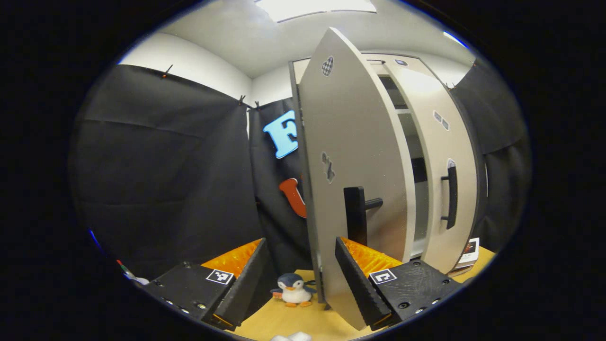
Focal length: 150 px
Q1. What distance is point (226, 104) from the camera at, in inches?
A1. 31.2 in.

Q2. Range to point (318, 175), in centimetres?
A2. 30.4 cm.

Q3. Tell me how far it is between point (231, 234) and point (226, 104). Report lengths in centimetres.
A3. 91.4 cm.

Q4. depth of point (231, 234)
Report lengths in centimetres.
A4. 75.4 cm.

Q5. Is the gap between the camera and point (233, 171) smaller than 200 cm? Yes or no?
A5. Yes.

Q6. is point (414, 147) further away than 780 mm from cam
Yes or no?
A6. No.

